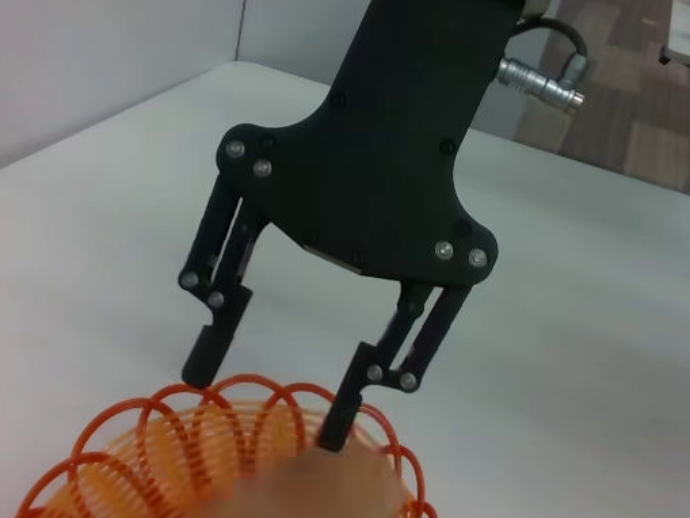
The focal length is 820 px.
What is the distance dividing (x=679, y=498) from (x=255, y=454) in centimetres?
21.1

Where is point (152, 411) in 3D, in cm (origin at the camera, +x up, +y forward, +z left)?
(-6.3, 34.1, 8.0)

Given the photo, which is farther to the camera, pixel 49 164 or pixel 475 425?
pixel 49 164

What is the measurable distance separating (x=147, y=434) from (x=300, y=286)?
0.199m

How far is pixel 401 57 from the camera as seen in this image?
0.210 m

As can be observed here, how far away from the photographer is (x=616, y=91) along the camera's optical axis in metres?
3.072

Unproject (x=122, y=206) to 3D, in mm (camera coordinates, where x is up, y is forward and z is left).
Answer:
(35, 544, 148)

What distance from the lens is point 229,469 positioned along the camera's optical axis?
33.4 cm

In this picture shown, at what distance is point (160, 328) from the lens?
439 millimetres

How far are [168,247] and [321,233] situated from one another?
0.314m

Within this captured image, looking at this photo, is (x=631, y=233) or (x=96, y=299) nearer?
(x=96, y=299)

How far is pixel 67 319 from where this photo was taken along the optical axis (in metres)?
0.432

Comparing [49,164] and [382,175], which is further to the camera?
[49,164]

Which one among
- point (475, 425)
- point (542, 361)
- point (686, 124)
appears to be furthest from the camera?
point (686, 124)

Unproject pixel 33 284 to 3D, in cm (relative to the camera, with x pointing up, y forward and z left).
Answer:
(-1.4, 45.1, 17.2)

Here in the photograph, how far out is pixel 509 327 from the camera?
50.8 centimetres

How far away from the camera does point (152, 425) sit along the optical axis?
317mm

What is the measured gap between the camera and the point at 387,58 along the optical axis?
210 millimetres

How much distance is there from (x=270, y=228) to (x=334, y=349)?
0.440 ft

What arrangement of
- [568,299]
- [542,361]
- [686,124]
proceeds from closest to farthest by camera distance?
1. [542,361]
2. [568,299]
3. [686,124]

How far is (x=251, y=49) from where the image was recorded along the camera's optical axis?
0.842 metres

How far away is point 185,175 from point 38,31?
0.451 feet

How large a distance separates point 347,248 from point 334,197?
1.4cm
